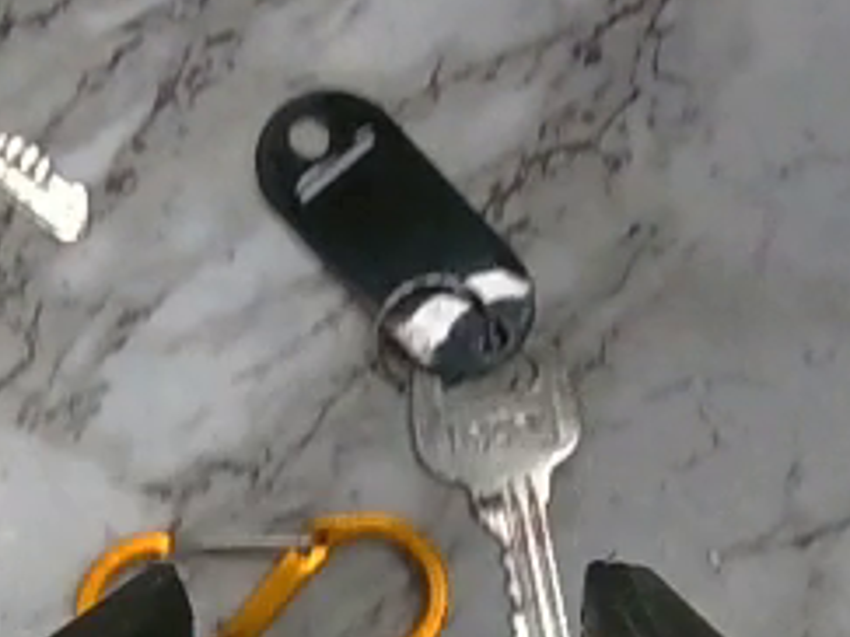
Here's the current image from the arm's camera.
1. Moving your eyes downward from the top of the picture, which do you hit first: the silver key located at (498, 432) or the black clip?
the black clip
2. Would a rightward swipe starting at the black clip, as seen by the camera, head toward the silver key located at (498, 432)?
yes
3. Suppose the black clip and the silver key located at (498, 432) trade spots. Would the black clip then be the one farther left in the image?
no
